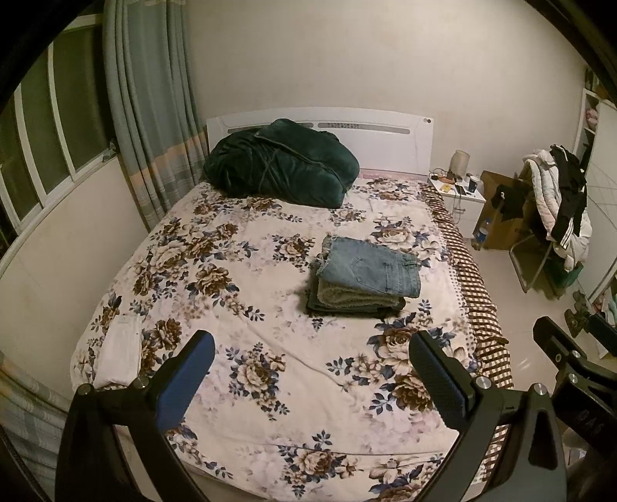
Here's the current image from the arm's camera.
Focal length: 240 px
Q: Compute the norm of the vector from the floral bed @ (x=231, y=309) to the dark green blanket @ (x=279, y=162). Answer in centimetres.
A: I get 80.0 cm.
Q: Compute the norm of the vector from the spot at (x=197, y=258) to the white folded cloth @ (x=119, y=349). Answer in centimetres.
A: I get 49.7 cm.
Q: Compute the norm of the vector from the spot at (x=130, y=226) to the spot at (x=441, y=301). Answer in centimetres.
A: I get 174.1 cm.
